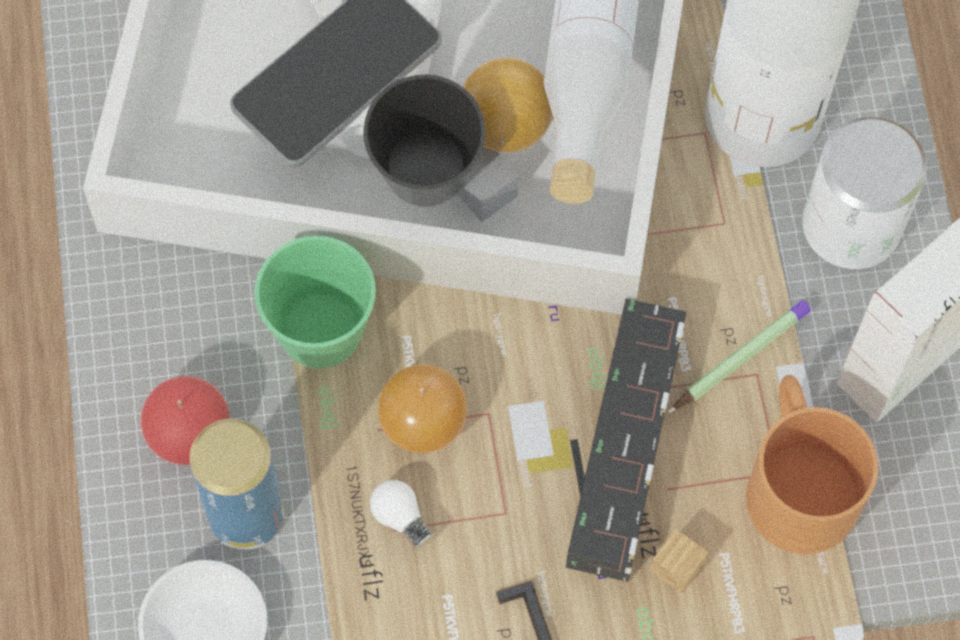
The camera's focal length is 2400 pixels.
Q: Judging by the image, how wide do you think the box at (x=626, y=440) is? Use m.
A: About 0.04 m.
Q: How far are the bottle at (x=586, y=85) and the can at (x=237, y=483) from each other? Use m.
A: About 0.38 m.
Q: What does the box at (x=626, y=440) measure lengthwise? Use m.
A: About 0.20 m.
